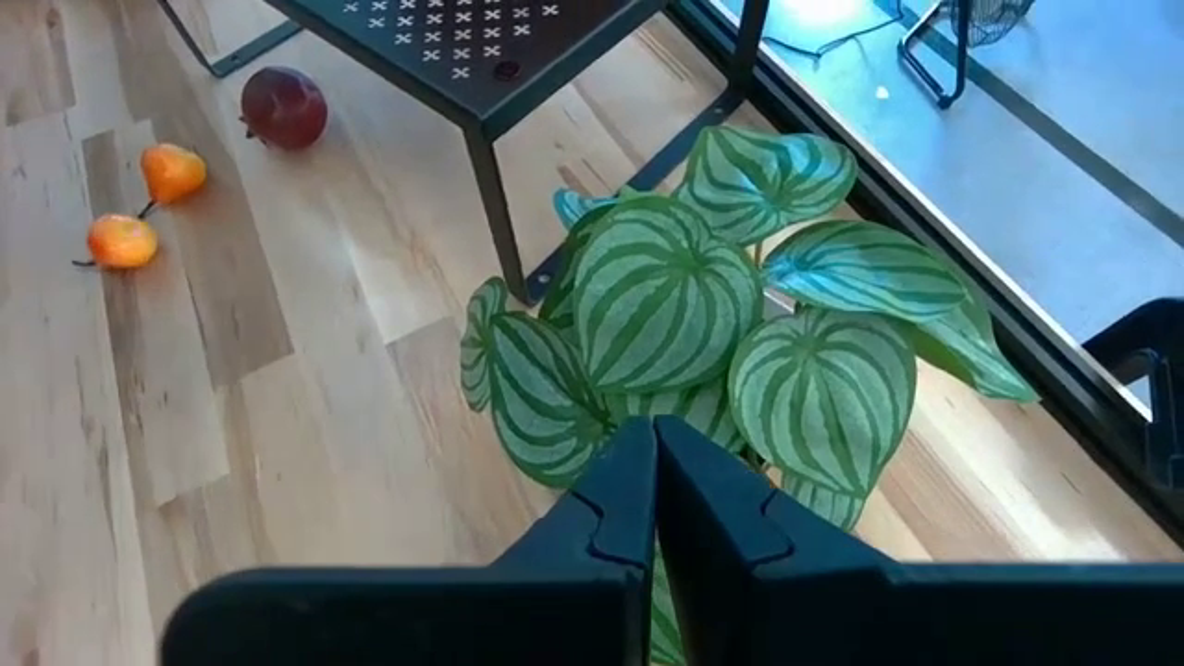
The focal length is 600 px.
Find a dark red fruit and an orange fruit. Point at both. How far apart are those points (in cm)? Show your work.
Dark red fruit: at (285, 110), depth: about 36.5 cm
Orange fruit: at (171, 165), depth: about 35.4 cm
Difference in the image plane: about 7.3 cm
Depth difference = 36.5 - 35.4 = 1.1 cm
Total distance = sqrt(difference in the image plane^2 + depth difference^2) = sqrt(7.3^2 + 1.1^2) = 7.4 cm
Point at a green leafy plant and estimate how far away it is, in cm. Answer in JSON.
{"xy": [648, 343], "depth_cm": 18.0}
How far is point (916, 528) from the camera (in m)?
0.269
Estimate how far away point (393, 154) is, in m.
0.388
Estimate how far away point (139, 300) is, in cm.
33.7
